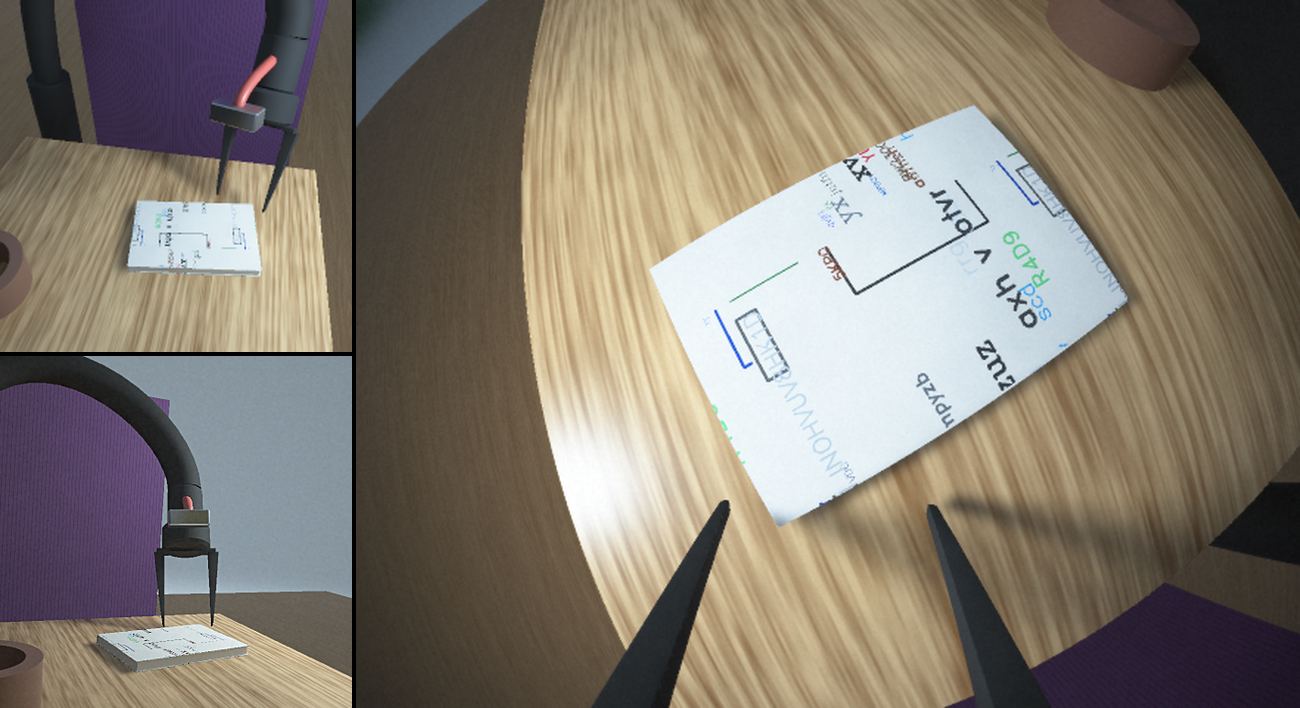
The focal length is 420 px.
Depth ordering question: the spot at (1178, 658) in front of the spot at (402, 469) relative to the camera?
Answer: Yes.
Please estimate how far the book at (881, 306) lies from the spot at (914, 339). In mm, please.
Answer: ~18 mm
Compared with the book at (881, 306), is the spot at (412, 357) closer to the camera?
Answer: No.
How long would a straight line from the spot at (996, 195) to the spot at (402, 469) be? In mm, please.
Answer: Straight line: 2185 mm.
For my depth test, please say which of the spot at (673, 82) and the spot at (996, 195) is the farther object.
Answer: The spot at (673, 82) is deeper.
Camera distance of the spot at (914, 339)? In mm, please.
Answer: 152 mm, roughly.
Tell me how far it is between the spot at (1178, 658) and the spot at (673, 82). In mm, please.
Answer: 788 mm or so.
